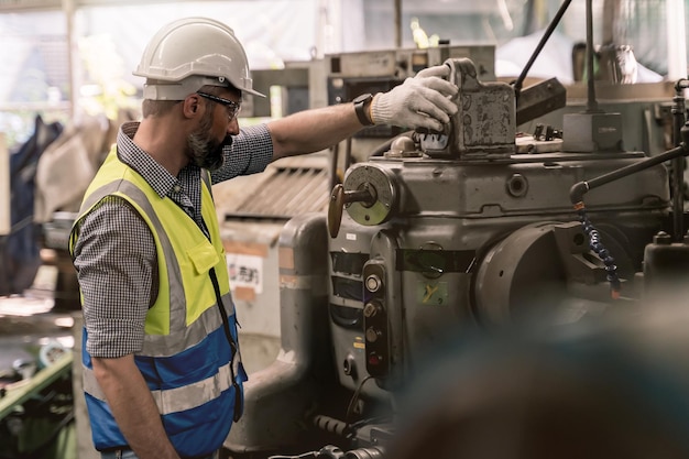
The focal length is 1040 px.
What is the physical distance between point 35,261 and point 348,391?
5981 millimetres

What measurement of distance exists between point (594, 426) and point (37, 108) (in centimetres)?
922

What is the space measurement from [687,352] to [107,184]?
1.46 m

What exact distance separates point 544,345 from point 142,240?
1211 mm

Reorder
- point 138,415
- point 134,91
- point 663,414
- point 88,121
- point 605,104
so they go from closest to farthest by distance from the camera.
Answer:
point 663,414 → point 138,415 → point 605,104 → point 88,121 → point 134,91

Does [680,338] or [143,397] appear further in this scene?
[143,397]

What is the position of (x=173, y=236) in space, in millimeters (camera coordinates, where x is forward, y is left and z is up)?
(2375, 390, -15)

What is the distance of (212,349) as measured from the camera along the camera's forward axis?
2.46m

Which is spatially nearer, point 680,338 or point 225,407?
point 680,338

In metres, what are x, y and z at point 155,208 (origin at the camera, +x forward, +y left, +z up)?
(2.37, 0.43, 0.05)

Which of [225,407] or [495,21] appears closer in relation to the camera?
[225,407]

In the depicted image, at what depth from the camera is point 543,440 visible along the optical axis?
1.21 m

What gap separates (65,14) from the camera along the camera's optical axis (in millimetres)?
9492

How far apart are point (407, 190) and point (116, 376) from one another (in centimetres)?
87

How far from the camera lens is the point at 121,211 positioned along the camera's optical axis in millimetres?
2285

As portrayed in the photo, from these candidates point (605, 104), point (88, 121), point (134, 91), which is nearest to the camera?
point (605, 104)

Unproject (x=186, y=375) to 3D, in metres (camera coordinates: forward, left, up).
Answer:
(2.39, 0.36, -0.34)

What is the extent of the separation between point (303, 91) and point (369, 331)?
240cm

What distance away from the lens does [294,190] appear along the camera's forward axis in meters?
4.60

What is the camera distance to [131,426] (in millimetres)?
2277

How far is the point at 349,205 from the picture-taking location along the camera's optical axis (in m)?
2.71

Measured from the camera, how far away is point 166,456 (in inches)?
91.3

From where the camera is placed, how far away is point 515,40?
21.2ft
